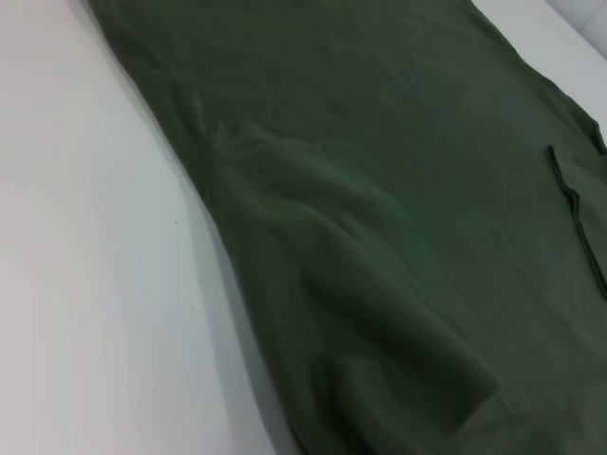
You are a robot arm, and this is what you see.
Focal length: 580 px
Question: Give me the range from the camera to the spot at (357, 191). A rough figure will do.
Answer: 32 centimetres or so.

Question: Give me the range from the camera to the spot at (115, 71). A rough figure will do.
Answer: 31 centimetres or so.

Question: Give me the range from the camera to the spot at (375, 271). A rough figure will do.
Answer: 28 centimetres or so.

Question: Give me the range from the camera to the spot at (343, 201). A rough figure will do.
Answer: 31 centimetres or so.

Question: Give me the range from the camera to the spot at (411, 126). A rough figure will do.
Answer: 42 centimetres or so.

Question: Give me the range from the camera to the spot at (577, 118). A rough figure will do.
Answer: 58 centimetres or so.

